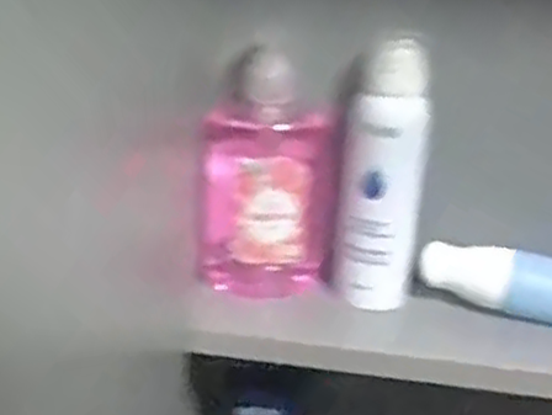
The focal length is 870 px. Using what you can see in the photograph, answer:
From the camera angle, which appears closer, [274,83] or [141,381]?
[274,83]

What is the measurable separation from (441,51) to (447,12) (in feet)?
0.12

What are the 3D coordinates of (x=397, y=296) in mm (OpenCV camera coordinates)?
(74, 54, 531)

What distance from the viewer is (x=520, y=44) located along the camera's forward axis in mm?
411

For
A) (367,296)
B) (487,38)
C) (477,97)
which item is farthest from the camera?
(367,296)

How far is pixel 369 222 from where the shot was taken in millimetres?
505

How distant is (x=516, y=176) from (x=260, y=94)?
0.16m

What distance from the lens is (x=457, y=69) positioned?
0.47 metres

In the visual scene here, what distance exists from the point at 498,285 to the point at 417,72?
0.13 m

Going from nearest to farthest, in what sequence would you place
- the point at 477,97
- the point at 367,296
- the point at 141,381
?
1. the point at 477,97
2. the point at 367,296
3. the point at 141,381

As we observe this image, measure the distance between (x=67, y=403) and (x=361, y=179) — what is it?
29.5 centimetres

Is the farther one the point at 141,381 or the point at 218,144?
the point at 141,381

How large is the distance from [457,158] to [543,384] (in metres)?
0.15

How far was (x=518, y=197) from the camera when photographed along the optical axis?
0.55 metres

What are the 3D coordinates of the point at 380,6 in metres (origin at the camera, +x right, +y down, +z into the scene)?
(0.054, -0.105, 0.474)

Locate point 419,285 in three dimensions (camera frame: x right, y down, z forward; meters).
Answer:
(0.086, 0.047, 0.529)

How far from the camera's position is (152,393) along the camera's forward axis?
646 millimetres

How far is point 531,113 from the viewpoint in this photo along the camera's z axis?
0.47 meters

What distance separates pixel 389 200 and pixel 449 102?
0.06 metres

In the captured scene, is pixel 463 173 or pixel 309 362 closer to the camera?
pixel 309 362

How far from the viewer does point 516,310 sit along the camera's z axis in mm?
515

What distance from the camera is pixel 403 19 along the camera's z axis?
46.7cm

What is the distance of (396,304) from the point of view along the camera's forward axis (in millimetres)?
528
